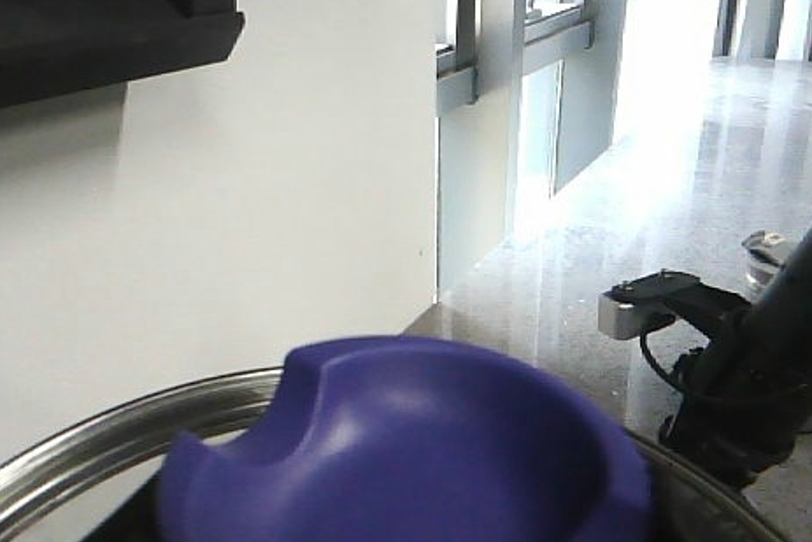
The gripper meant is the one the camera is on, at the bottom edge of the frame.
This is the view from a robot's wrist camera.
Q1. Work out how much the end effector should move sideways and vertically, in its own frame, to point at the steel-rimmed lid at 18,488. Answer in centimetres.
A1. 7.6 centimetres to the left, 2.5 centimetres down.

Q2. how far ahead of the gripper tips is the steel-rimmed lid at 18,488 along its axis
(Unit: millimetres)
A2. 47 millimetres.

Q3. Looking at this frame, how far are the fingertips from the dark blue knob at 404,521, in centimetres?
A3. 1.2 centimetres.

